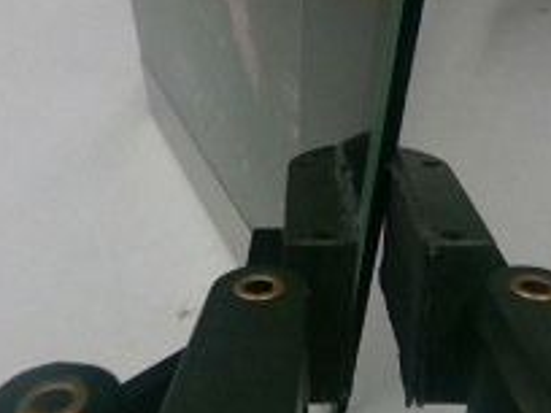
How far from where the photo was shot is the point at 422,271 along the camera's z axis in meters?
0.082

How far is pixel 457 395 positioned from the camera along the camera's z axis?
3.43 inches

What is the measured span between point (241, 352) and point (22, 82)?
27.4 centimetres

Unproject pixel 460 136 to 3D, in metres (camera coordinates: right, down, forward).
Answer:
(0.071, -0.027, 0.218)

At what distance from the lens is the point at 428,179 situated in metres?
0.100

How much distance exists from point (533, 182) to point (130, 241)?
0.147 meters

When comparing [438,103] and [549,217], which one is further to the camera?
[438,103]

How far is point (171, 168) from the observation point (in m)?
0.242

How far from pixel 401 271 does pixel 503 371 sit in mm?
28

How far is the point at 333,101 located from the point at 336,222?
2.8 centimetres

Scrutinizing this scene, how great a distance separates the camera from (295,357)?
66 mm

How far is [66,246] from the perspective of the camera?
22.8cm

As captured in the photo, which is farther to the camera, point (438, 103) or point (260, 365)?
point (438, 103)

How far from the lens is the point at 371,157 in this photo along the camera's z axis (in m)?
0.101

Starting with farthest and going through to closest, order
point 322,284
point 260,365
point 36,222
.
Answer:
point 36,222 → point 322,284 → point 260,365

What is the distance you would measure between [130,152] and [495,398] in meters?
0.204

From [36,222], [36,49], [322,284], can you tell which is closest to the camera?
[322,284]

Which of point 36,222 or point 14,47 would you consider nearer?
point 36,222

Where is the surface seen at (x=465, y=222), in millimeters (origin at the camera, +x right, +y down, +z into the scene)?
(29, 2, 86)

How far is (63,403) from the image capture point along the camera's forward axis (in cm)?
6.3

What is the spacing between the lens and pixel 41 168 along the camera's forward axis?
0.259 metres

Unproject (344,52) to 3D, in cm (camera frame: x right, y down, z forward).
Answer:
(1.2, -2.6, 9.9)
